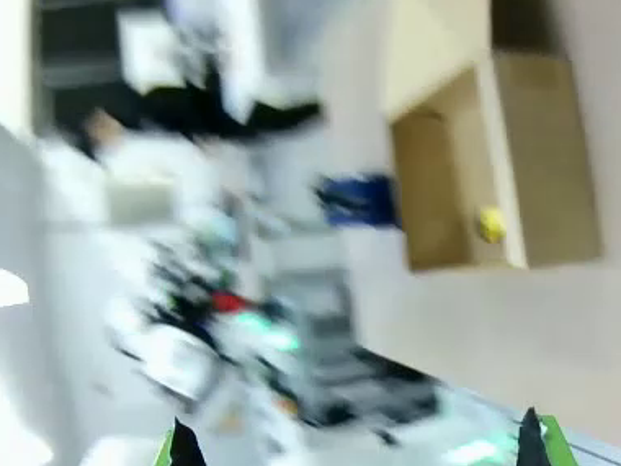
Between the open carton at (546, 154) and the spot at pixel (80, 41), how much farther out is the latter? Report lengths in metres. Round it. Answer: 5.4
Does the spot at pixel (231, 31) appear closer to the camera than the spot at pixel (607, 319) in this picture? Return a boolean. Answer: false
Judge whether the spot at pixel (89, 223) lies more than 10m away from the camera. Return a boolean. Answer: false
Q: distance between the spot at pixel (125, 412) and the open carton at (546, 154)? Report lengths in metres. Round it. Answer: 6.1
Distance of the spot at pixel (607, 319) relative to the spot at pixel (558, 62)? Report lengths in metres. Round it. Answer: 0.2
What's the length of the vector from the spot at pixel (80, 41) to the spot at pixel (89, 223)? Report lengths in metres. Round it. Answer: 2.0
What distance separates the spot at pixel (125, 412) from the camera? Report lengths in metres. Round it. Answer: 5.8
